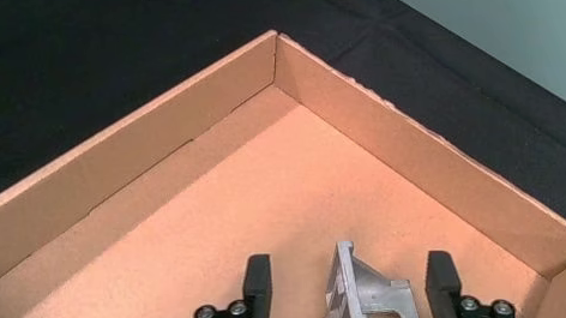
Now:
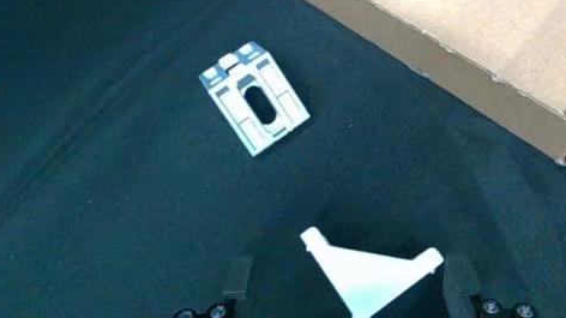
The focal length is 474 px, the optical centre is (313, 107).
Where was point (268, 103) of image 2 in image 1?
out of view
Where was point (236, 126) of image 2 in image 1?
out of view
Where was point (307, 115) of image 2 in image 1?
out of view
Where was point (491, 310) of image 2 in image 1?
on the gripper
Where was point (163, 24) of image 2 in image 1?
out of view
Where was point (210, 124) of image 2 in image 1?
out of view
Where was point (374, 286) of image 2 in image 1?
out of view
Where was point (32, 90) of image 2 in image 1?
out of view
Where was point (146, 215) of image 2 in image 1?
out of view
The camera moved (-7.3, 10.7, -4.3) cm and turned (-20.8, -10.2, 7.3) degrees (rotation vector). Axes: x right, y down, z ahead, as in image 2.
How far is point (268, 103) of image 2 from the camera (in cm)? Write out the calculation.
In image 1: out of view, so can't triangulate
Depth by eye ~ 23.5 cm
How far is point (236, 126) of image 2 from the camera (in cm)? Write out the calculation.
In image 1: out of view, so can't triangulate
Depth by eye ~ 22.4 cm
